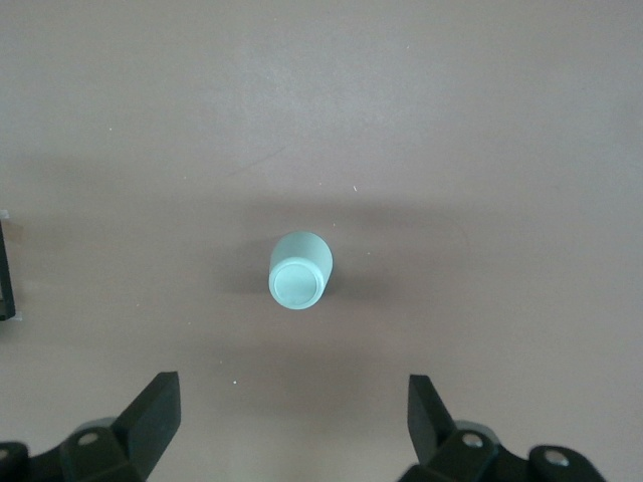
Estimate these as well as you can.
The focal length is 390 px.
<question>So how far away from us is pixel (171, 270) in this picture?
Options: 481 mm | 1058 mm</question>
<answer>481 mm</answer>
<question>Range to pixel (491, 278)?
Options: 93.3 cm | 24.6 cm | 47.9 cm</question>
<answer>47.9 cm</answer>
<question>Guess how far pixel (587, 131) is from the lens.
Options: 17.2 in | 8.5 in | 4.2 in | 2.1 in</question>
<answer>17.2 in</answer>
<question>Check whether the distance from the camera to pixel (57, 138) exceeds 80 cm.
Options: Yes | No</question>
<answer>No</answer>
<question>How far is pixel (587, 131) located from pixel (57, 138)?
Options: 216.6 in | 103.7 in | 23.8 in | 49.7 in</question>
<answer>23.8 in</answer>
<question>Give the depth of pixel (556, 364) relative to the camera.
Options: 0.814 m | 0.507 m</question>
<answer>0.507 m</answer>
